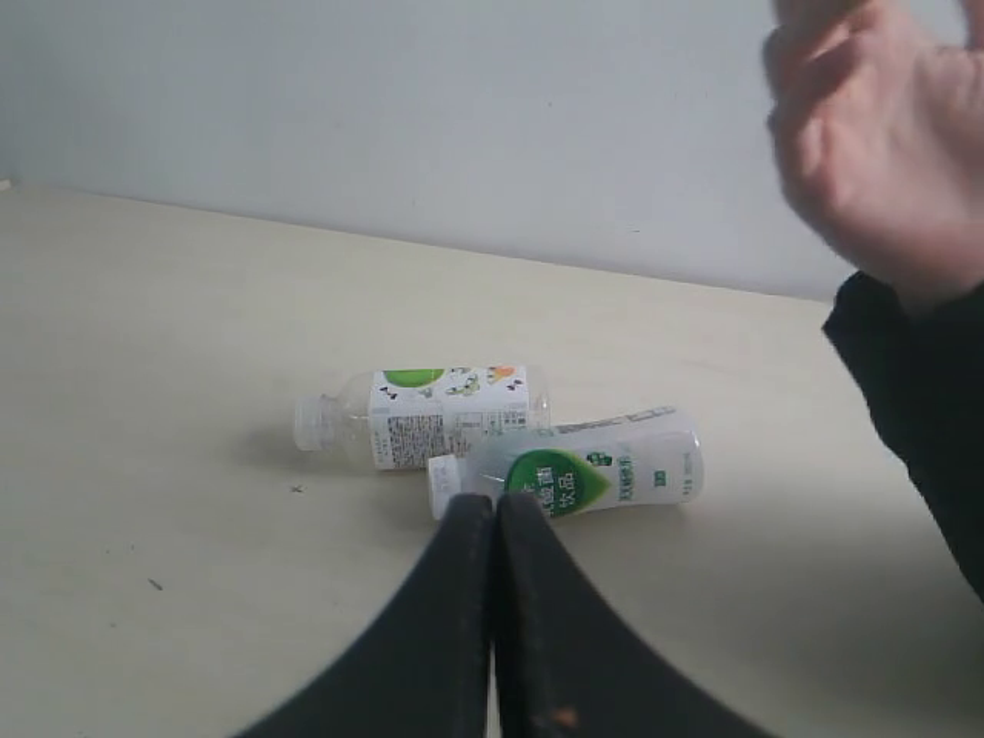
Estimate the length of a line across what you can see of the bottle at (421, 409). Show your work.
Physical span ≈ 7.0 cm
Endpoints: (419, 369), (424, 467)
Span in pixels = √((424 − 419)² + (467 − 369)²) = 98 px
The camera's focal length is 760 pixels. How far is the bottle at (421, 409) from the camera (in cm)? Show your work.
Depth = focal length × physical span ÷ span in pixels = 760 × 7.0 ÷ 98 = 54.3 cm
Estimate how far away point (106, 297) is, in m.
0.781
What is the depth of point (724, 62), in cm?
65.3
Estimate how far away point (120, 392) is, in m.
0.648
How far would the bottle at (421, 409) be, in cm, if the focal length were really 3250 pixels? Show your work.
Depth = focal length × physical span ÷ span in pixels = 3250 × 7.0 ÷ 98 = 232.1 cm
